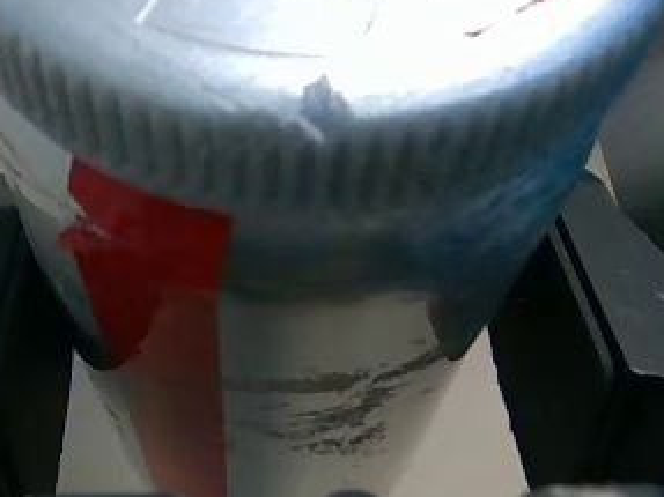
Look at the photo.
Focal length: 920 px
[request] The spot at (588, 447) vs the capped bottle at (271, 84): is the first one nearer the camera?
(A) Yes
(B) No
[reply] (B) No
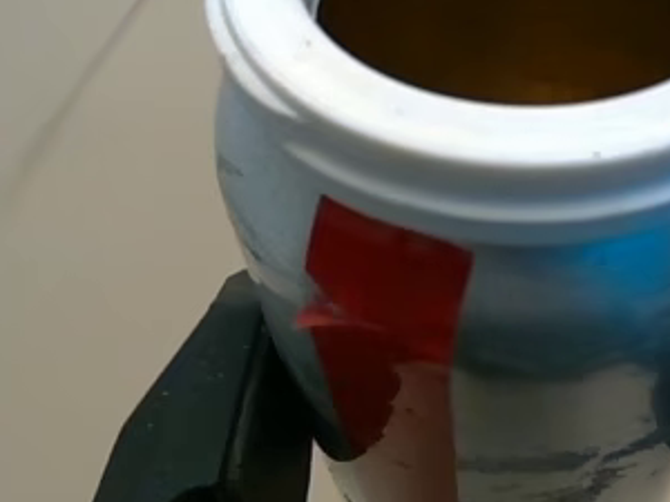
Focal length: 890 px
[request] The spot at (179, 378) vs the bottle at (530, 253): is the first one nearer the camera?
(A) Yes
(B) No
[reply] (B) No
